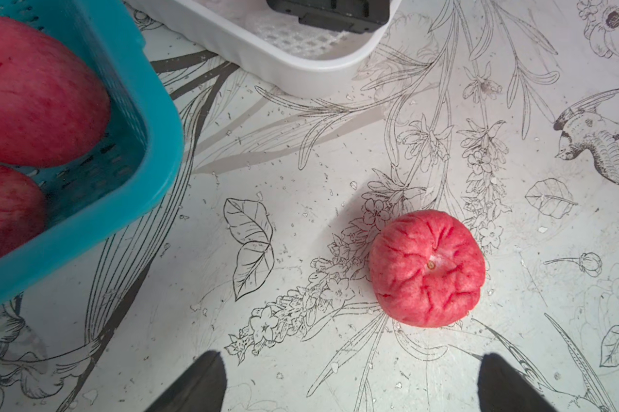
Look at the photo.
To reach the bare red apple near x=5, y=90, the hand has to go left.
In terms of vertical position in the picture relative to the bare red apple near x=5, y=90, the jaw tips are further down.
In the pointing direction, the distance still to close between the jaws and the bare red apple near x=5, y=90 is 9.8 centimetres.
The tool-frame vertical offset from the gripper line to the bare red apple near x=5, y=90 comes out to 5.6 centimetres up.
